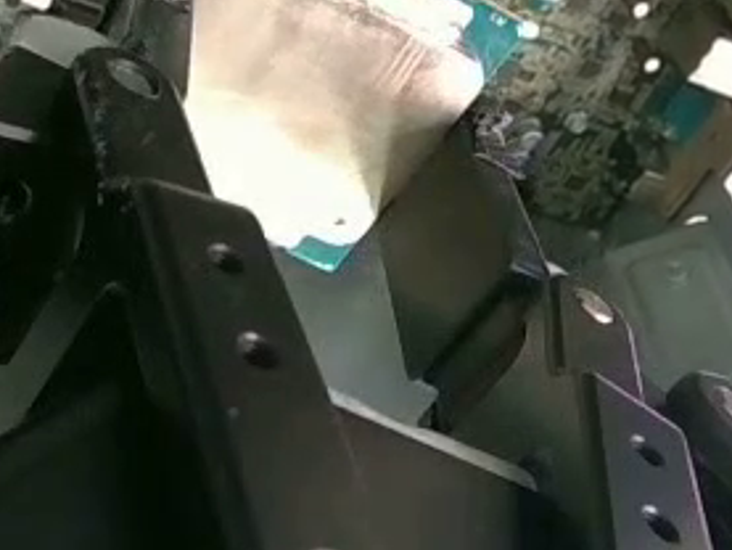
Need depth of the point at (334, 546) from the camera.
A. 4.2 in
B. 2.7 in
B

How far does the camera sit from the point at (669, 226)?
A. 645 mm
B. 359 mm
B

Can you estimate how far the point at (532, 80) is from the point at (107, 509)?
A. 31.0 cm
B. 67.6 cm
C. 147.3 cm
A

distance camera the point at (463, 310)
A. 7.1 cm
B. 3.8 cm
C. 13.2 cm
C

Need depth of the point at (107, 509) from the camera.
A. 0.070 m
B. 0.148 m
A

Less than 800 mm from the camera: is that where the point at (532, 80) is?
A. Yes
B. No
A

